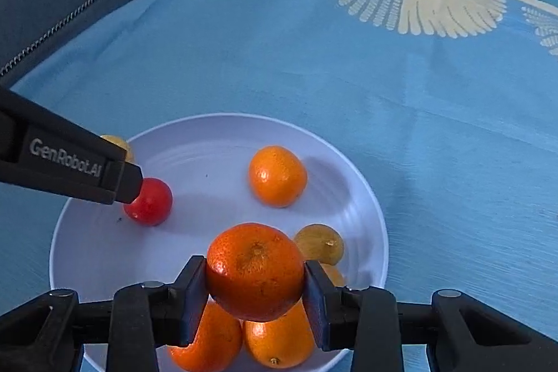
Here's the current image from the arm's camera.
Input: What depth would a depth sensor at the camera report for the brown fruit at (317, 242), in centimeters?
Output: 22.0 cm
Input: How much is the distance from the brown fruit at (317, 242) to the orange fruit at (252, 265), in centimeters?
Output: 10.3 cm
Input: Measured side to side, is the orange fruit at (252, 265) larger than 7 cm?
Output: no
